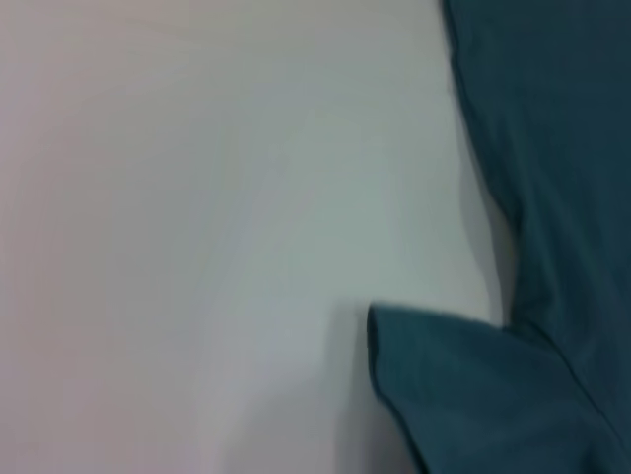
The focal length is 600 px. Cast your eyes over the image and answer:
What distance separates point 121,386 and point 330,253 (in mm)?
110

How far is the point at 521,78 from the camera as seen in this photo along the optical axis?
0.389 meters

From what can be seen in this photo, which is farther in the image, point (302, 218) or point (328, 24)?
point (328, 24)

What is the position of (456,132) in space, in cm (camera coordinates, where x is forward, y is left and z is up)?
(35.0, -8.6, 6.3)

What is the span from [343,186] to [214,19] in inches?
5.21

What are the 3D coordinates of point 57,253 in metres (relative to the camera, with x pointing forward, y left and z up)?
(0.249, 0.103, -0.005)

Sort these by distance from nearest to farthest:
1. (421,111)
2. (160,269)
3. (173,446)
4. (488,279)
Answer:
(173,446)
(160,269)
(488,279)
(421,111)

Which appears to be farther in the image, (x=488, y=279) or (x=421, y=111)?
(x=421, y=111)

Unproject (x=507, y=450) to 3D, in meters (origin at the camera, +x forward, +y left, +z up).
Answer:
(0.252, -0.083, -0.087)

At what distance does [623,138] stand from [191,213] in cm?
27.8

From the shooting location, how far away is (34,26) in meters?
0.314

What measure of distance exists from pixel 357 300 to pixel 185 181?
9.9 centimetres

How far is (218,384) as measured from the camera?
0.236 m

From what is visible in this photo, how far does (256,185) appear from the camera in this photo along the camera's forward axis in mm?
295

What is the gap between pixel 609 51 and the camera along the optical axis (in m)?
0.432

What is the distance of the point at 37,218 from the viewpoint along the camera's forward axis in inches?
10.07

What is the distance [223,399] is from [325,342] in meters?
0.050

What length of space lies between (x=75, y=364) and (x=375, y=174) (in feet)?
0.567

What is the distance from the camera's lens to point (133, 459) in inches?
8.43

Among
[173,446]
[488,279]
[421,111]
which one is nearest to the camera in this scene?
[173,446]

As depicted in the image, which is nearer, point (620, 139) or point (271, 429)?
point (271, 429)

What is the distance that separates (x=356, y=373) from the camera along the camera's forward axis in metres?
0.253

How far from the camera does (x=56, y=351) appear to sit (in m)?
0.228
